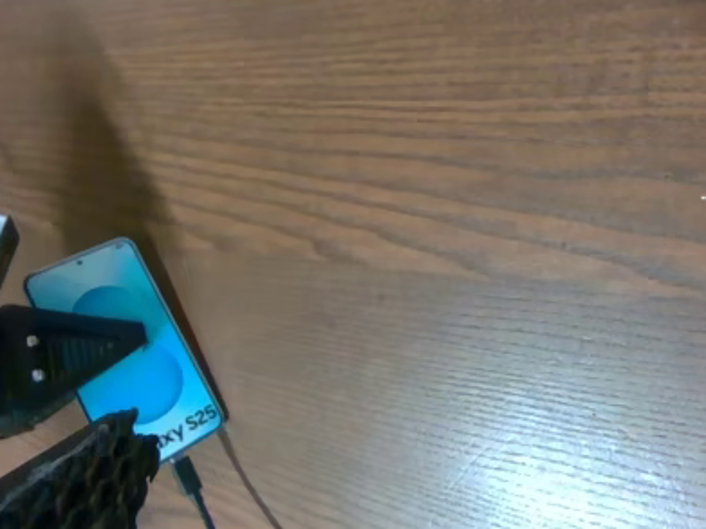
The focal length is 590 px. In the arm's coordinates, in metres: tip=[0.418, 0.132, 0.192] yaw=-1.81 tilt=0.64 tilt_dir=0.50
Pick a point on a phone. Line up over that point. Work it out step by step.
Phone: at (98, 284)
Where the gripper would land: (605, 316)
Gap right in the image ≈ -0.308 m
Gap up in the image ≈ 0.007 m
Image right, in the arm's axes = (cos(yaw), sin(yaw)) = (cos(-1.81), sin(-1.81)) = (-0.237, -0.972)
Image up, in the arm's axes = (-sin(yaw), cos(yaw)) = (0.972, -0.237)
Move = gap right · image right + gap up · image up = -0.308 · (-0.237, -0.972) + 0.007 · (0.972, -0.237) = (0.080, 0.298) m
New position = tip + move = (0.418, 0.132) + (0.080, 0.298) = (0.498, 0.430) m
Length of the move = √(0.080² + 0.298²) = 0.309 m
Lined up to begin with (within 0.02 m)? 0.309 ≥ 0.02, so no
